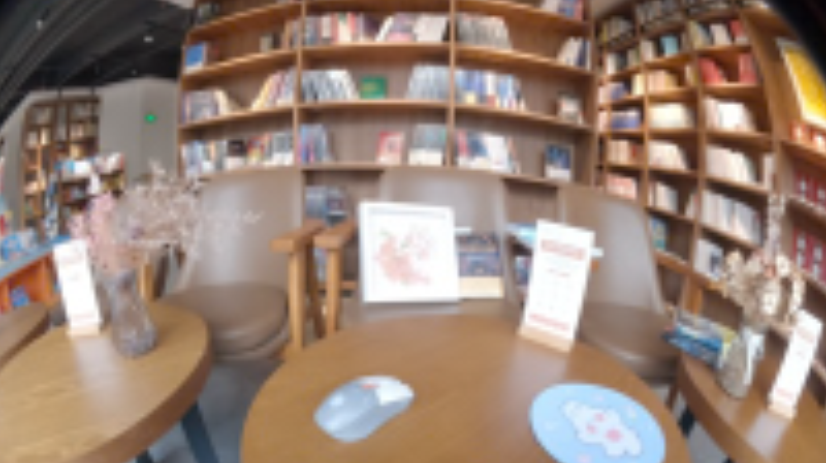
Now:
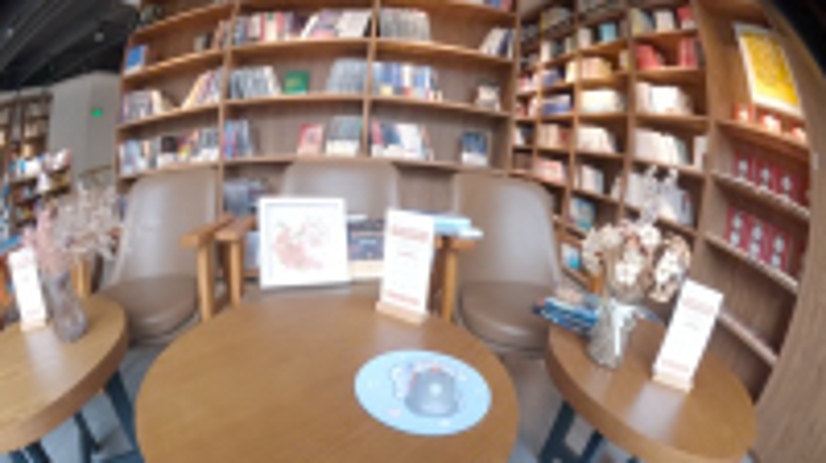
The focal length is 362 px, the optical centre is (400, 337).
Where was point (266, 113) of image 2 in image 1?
[341, 119]
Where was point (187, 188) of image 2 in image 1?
[271, 188]
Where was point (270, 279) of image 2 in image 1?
[374, 293]
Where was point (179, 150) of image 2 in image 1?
[249, 154]
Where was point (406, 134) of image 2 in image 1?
[493, 145]
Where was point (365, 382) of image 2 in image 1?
[542, 423]
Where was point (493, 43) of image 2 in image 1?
[571, 53]
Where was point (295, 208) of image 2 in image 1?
[399, 216]
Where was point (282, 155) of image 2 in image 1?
[361, 163]
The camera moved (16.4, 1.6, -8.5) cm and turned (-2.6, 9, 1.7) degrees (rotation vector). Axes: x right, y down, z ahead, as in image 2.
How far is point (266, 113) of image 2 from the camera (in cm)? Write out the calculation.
Match in image 1: (341, 119)
Lens distortion: too large to triangulate
Depth by eye ≈ 187.0 cm
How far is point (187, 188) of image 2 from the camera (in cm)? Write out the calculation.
Match in image 1: (271, 188)
Lens distortion: too large to triangulate
Depth by eye ≈ 112.2 cm
